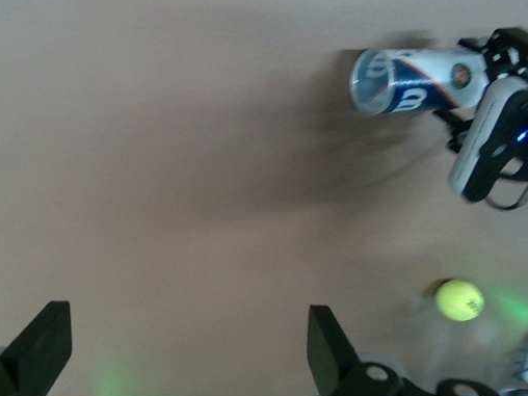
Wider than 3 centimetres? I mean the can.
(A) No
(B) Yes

B

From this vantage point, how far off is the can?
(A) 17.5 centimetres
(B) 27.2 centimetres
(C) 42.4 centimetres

C

